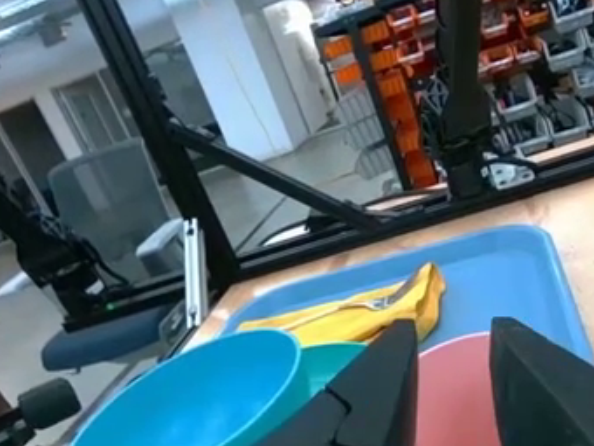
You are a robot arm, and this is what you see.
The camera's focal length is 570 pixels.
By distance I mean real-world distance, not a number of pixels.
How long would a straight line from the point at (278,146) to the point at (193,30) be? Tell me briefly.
Best guess: 4.1 ft.

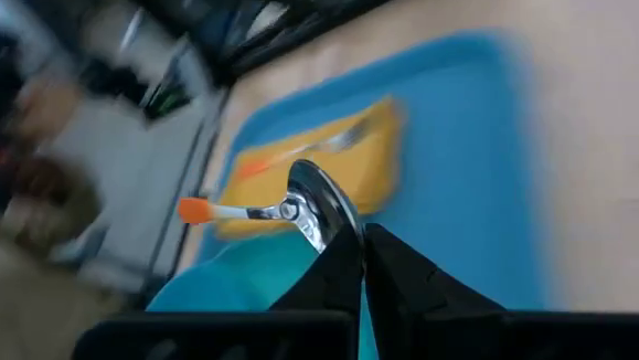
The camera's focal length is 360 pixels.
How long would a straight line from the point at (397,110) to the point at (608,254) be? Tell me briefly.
Best guess: 0.7 ft.

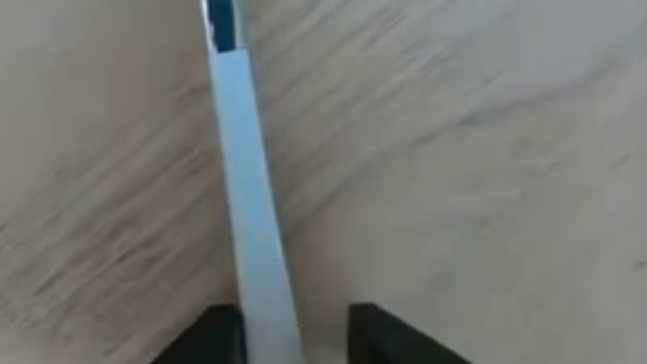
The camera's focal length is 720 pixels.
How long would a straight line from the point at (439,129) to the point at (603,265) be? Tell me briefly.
Best guess: 0.1 ft.

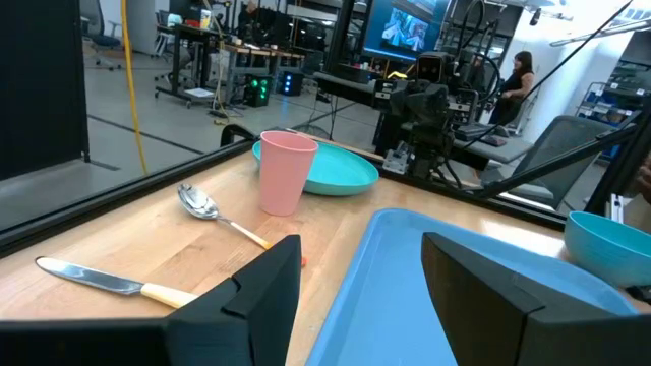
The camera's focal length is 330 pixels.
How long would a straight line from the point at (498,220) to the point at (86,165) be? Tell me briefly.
Best guess: 7.9 ft.

